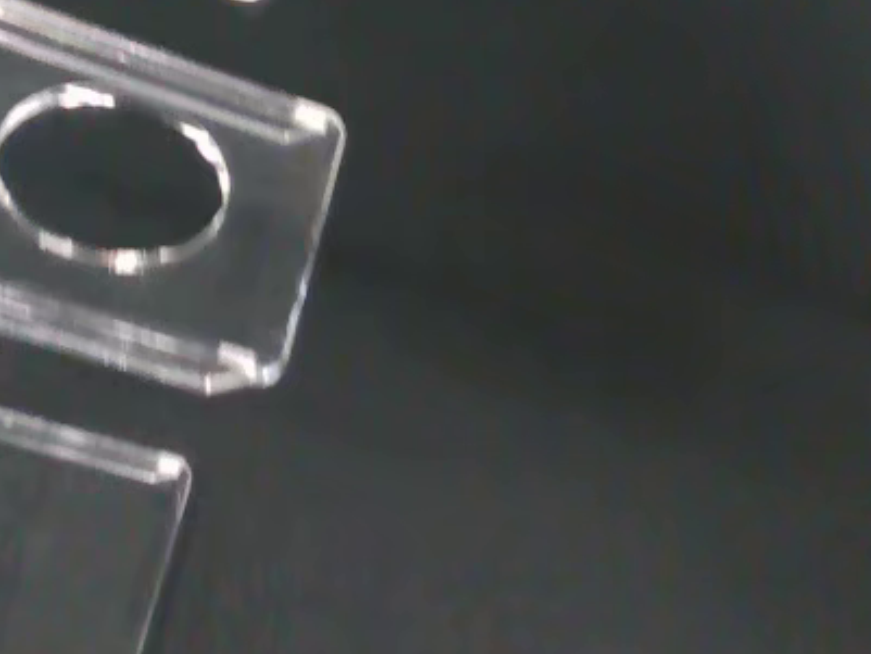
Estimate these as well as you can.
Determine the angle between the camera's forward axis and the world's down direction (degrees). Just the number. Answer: 41
